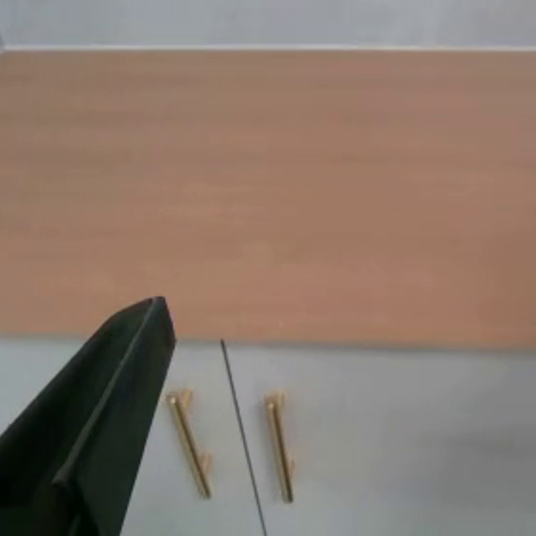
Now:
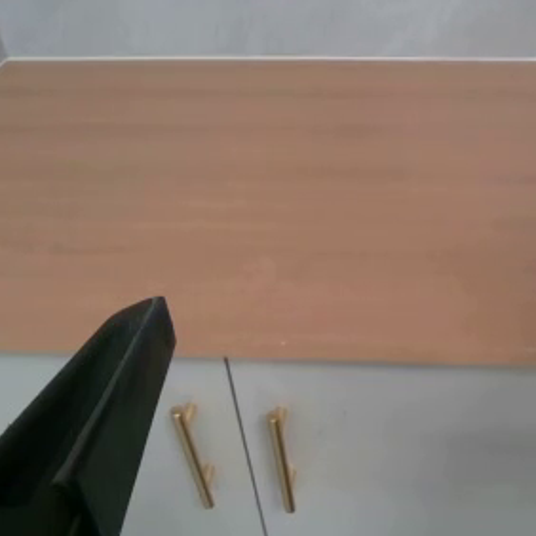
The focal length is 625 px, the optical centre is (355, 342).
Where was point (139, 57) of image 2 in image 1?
[137, 48]
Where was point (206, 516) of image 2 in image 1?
[202, 507]
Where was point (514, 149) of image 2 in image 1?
[515, 136]
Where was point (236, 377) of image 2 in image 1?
[233, 361]
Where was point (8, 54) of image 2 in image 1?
[5, 43]
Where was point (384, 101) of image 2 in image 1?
[384, 90]
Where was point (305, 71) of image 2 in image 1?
[304, 60]
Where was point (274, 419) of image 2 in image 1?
[272, 405]
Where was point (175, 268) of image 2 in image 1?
[171, 253]
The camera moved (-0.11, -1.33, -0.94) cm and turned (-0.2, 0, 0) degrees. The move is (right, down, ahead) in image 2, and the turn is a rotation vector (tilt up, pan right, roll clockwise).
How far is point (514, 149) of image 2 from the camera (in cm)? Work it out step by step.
In image 1: (515, 136)
Lens distortion: small
Corrected for the turn = (515, 136) rotated by (0.2, 0, 0) degrees = (515, 134)
Shift in y = 134 − 149 = -15 px
Pixels from centre = 134 − 342 = -208 px
Depth = (focal length × move down − pixels from centre × move ahead) / shift = (625 × (-1.33) − (-208) × (-0.94)) / (-15) = (-831.25 − 195.52) / (-15) = -1026.77 / (-15) = 68.5 cm
